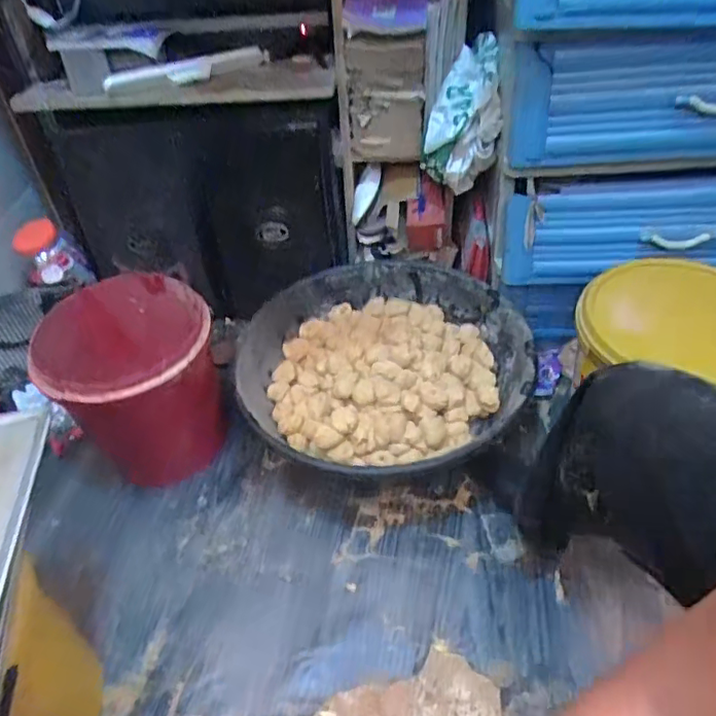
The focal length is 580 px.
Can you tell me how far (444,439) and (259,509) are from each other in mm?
354

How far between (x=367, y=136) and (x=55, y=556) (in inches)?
37.61

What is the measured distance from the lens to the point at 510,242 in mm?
1075

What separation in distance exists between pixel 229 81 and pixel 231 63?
4.7 centimetres

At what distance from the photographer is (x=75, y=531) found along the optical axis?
102.5 centimetres

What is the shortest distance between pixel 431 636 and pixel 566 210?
71.8 cm

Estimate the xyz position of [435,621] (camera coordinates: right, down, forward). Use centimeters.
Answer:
(11.8, 40.1, 88.4)

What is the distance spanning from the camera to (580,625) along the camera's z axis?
33.76 inches

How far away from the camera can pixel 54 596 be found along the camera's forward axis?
37.85 inches

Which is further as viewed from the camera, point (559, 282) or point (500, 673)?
point (559, 282)

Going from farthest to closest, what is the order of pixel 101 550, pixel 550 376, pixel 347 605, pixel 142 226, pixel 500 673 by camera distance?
1. pixel 142 226
2. pixel 550 376
3. pixel 101 550
4. pixel 347 605
5. pixel 500 673

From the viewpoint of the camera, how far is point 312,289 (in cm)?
126.4

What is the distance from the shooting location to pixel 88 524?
1.034 metres

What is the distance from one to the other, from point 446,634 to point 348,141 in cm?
91.4

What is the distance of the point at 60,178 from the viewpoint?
124.0 cm

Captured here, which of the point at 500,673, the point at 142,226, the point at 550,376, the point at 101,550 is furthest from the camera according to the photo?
the point at 142,226

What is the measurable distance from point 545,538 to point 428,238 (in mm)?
648

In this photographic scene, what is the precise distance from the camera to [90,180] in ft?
4.035

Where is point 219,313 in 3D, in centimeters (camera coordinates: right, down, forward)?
(-33.4, -10.8, 138.8)

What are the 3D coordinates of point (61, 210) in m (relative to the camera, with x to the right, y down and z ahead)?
(-0.673, -0.335, 1.302)

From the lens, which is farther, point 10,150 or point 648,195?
point 10,150

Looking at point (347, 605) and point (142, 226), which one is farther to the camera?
point (142, 226)

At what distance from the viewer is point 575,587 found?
2.949ft
